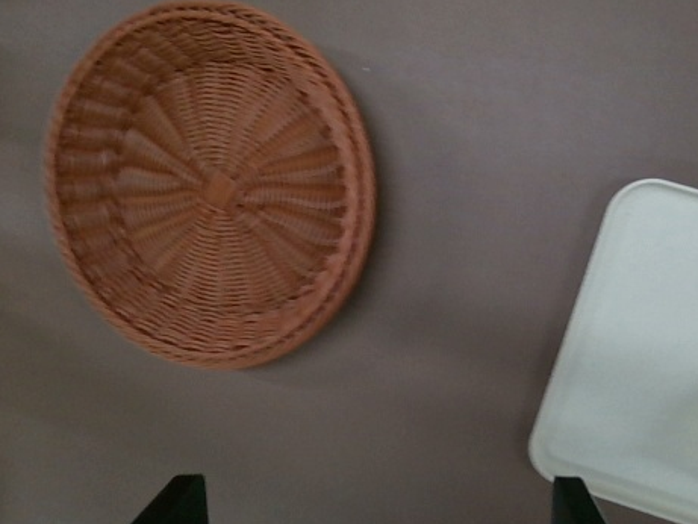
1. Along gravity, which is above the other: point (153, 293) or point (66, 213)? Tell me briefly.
It's point (66, 213).
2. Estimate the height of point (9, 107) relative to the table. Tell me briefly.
Its height is 0.0cm.
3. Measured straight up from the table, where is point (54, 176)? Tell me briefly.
It's 5.2cm up.
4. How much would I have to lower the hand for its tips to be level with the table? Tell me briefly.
I'd estimate 34.4cm.
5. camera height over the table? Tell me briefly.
It's 49.4cm up.
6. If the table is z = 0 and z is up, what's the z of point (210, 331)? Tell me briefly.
It's 2.9cm up.
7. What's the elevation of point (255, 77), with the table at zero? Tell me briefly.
Its height is 1.6cm.
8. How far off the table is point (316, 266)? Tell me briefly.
Its height is 1.7cm.
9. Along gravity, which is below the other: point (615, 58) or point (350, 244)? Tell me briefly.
Point (615, 58) is lower.
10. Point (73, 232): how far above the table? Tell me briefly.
Its height is 4.3cm.
